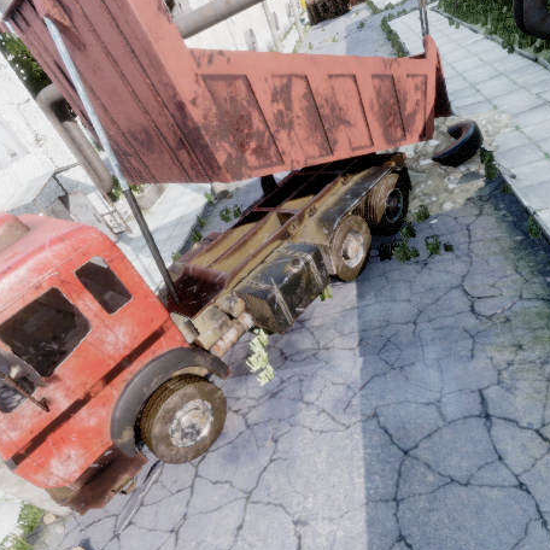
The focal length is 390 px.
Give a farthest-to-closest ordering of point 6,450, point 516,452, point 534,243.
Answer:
point 534,243, point 516,452, point 6,450

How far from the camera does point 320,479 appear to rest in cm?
478

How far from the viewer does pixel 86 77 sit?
569cm

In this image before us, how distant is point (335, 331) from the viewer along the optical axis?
6.90 m

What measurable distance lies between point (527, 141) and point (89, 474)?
11.4m

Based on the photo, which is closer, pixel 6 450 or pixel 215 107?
pixel 6 450

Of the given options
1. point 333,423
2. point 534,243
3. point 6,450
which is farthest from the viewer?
point 534,243

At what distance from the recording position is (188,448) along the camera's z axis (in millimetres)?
5509

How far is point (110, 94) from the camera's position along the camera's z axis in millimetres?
5583

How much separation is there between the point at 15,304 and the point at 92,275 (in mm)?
2920

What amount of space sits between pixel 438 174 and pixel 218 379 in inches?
280

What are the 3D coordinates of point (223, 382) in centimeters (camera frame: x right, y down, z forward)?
(-93, 200, 692)

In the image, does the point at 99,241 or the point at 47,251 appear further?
the point at 99,241

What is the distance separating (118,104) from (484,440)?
6461 mm

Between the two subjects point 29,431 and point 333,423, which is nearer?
point 29,431

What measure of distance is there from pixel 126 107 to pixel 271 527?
5.84 m

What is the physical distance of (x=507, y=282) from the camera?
6275 mm

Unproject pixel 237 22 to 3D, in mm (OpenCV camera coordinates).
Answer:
(-3503, -23486, 39029)

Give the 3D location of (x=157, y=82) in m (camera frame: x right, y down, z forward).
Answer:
(-1.34, -2.17, 4.71)

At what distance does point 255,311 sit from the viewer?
6467mm

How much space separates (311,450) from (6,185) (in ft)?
42.9

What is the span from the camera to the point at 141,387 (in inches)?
186

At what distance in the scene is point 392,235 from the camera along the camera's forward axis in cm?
865
